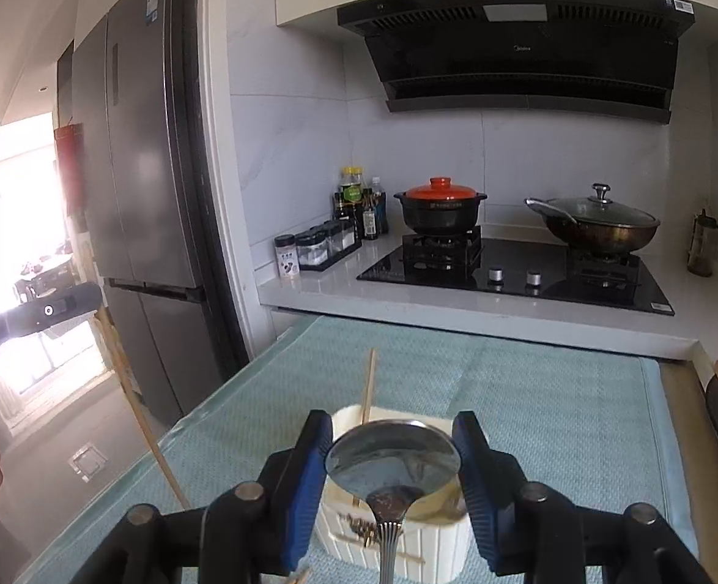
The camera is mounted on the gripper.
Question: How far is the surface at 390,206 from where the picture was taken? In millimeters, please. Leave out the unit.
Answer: 1334

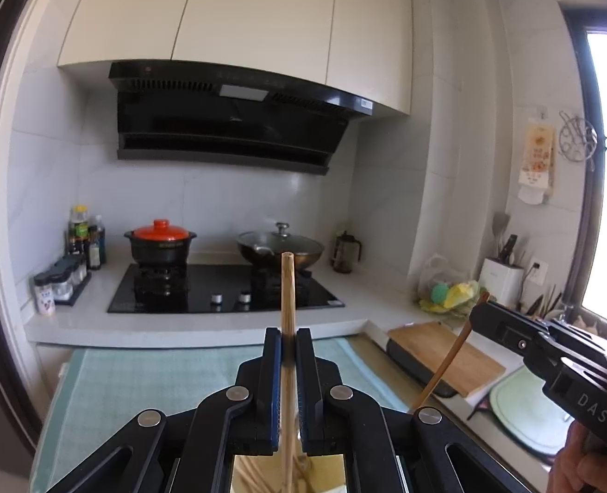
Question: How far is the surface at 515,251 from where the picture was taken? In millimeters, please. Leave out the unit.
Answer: 899

